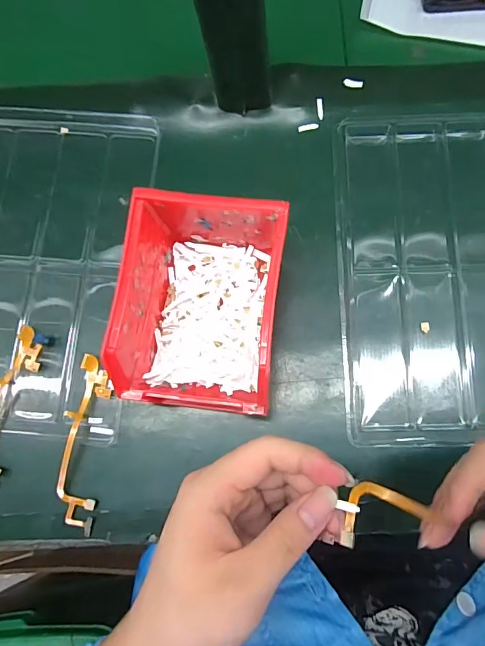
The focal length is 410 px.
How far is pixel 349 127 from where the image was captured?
1.155 feet

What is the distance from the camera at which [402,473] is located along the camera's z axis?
291 millimetres

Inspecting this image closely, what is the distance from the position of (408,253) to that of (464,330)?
7.6 centimetres

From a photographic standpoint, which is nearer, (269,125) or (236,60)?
(236,60)

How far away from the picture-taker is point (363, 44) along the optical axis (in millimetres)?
390

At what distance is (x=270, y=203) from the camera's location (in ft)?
0.897

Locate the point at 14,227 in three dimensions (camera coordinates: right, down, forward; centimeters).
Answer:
(-18.9, -8.0, 37.4)

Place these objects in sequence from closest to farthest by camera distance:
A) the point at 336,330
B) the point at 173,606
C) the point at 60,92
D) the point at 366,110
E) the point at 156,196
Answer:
the point at 173,606 → the point at 156,196 → the point at 336,330 → the point at 366,110 → the point at 60,92

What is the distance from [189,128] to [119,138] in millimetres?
62

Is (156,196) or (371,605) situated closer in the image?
(156,196)

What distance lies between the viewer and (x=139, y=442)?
12.57 inches

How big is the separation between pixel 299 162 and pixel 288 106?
0.050 m

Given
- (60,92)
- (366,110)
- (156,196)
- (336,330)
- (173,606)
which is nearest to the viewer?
(173,606)

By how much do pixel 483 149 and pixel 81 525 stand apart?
44.3 centimetres

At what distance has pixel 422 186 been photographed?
34.0 centimetres

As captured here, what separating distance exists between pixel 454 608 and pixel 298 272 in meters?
0.350

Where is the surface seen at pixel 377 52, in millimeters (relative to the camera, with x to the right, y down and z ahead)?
(129, -255, 387)

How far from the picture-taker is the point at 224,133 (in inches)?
14.71

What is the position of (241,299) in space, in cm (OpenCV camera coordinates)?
(0.1, -1.8, 33.1)

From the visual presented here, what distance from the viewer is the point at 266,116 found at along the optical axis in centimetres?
36.9

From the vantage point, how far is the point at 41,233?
0.370 m

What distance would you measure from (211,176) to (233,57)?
0.090 m

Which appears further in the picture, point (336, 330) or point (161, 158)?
point (161, 158)
